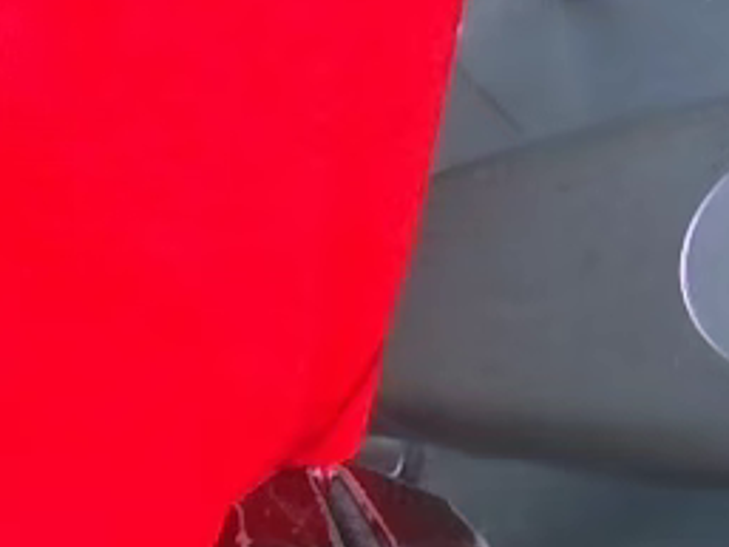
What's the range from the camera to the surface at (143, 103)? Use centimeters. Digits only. 11.0
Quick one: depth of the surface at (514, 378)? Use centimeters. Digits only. 28.6
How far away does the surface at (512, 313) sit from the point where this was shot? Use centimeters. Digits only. 28.3
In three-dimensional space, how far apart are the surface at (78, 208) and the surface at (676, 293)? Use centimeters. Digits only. 17.3
